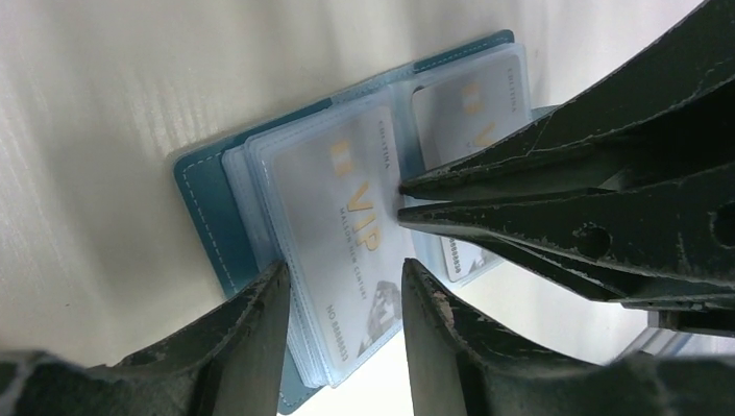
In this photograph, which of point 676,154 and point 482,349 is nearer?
point 482,349

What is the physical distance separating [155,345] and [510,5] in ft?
0.65

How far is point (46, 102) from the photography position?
0.11 meters

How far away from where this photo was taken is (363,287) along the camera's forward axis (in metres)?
0.17

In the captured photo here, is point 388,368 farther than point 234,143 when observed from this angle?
Yes

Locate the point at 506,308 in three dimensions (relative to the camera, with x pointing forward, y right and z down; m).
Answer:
(0.250, 0.076, 0.055)

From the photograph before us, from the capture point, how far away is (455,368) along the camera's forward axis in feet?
0.24

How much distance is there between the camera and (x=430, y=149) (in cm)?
17.3

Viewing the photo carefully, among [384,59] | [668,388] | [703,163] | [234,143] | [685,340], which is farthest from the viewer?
[685,340]

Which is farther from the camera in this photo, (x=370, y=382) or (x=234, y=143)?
(x=370, y=382)

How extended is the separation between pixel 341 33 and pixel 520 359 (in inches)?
4.80

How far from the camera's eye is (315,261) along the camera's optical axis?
0.16 m

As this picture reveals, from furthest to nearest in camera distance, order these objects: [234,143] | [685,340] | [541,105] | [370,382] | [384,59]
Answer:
[685,340] → [541,105] → [370,382] → [384,59] → [234,143]

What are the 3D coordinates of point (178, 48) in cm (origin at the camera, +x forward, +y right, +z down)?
(12.4, -5.3, -4.4)

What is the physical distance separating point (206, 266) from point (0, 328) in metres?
0.05

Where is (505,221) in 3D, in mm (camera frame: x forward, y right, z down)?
(127, 38, 4)

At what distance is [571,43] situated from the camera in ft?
0.79

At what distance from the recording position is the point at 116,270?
124 mm

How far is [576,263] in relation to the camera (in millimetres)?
134

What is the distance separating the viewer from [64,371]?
3.6 centimetres

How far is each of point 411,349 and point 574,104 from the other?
7.6cm

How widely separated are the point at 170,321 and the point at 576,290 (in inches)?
5.16

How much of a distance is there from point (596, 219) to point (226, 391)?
8.6 centimetres
